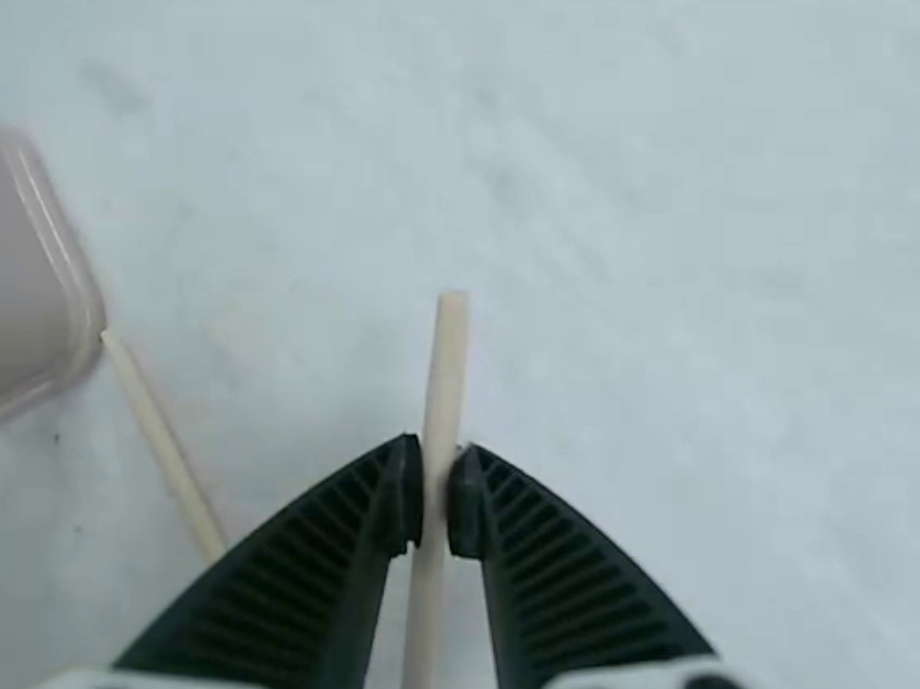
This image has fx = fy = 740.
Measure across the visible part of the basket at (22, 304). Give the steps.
True size ~ 7.2 cm
Edges: (22, 135), (22, 412)
Apparent size = 412 - 135 = 277 px
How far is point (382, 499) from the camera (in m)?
0.118
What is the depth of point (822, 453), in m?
0.147
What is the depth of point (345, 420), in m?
0.170
